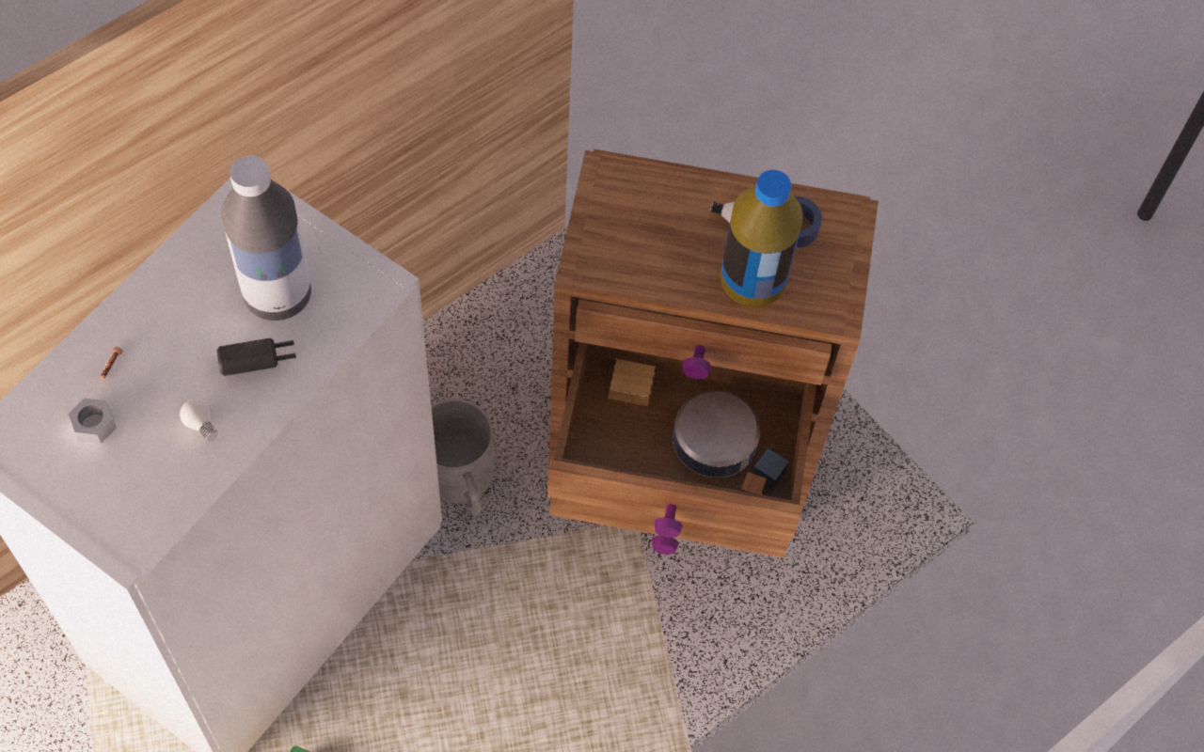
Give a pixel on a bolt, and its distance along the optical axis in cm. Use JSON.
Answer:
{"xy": [111, 361], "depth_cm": 151.8}

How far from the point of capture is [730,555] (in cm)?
203.7

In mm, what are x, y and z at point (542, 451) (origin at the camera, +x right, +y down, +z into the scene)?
(-69, 88, 2089)

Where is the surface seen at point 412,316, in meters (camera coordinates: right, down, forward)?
(-0.169, -0.053, 1.603)

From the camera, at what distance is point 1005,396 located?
10.043ft

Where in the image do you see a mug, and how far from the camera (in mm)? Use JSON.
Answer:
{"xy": [463, 451], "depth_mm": 2081}

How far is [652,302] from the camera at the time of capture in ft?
5.566

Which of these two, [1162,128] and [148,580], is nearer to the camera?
[148,580]

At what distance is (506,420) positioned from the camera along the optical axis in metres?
2.106

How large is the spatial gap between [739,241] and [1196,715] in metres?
1.577

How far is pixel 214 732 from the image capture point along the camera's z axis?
5.861 feet

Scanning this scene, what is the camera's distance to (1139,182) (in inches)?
129.20

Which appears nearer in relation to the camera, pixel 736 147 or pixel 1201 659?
pixel 1201 659

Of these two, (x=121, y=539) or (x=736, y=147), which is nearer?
(x=121, y=539)

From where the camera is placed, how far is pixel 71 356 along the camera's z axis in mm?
1526

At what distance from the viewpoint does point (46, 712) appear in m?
1.920

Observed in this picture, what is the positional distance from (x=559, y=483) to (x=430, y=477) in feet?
0.711

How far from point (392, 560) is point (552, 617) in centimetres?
18.9

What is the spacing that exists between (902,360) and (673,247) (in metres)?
1.436
